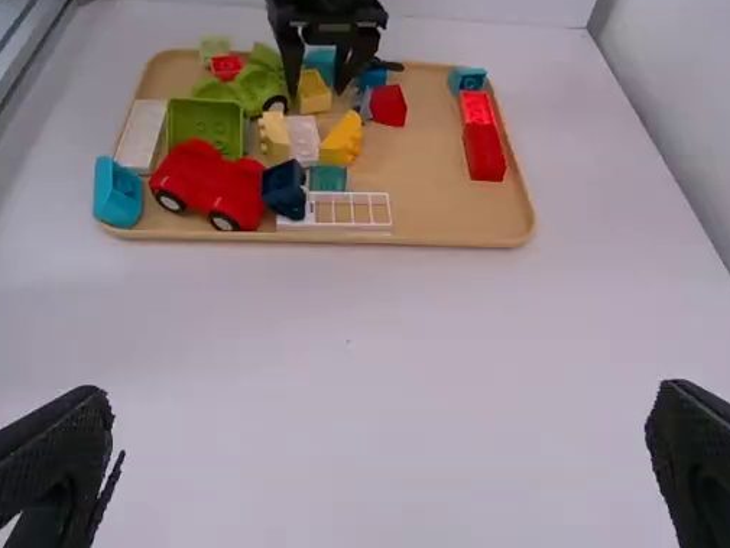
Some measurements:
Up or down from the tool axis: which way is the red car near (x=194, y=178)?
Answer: down
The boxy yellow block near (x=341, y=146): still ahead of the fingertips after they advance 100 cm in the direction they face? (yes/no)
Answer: No.
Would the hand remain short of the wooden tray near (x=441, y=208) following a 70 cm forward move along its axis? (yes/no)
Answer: No.
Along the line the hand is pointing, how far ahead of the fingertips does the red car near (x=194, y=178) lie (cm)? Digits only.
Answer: 35.1
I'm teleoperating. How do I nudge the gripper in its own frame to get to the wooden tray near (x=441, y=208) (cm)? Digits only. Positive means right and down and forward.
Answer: +5.3, +15.4, +39.6
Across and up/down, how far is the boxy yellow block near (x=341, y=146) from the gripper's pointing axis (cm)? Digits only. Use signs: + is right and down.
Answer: -3.8, +10.2
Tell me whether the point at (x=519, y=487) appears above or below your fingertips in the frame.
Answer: Below.
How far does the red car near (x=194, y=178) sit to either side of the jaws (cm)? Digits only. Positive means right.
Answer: -15.3
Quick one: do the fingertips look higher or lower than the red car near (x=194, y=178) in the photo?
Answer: Lower.
